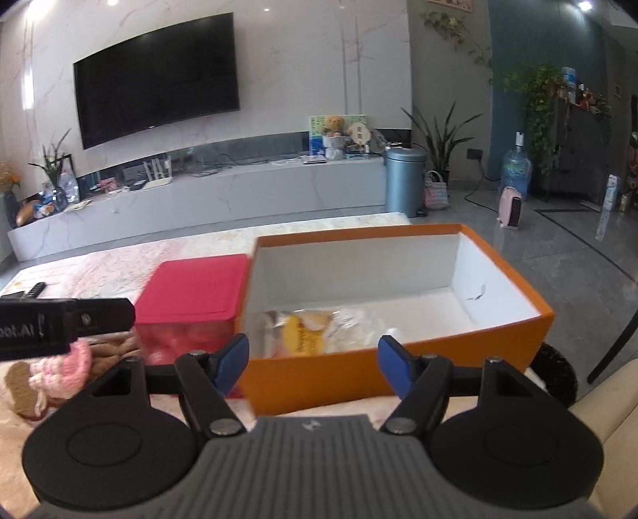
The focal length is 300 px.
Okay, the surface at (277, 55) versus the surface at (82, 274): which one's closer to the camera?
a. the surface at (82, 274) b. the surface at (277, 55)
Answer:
a. the surface at (82, 274)
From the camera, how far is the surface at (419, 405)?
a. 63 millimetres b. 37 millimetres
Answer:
a. 63 millimetres
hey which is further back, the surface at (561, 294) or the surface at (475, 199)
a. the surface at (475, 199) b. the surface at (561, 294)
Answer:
a. the surface at (475, 199)
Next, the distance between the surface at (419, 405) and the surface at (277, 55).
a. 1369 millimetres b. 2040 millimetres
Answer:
b. 2040 millimetres
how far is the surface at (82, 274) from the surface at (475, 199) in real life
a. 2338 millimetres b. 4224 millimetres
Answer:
a. 2338 millimetres
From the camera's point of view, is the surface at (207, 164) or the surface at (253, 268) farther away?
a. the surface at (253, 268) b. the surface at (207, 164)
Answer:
b. the surface at (207, 164)
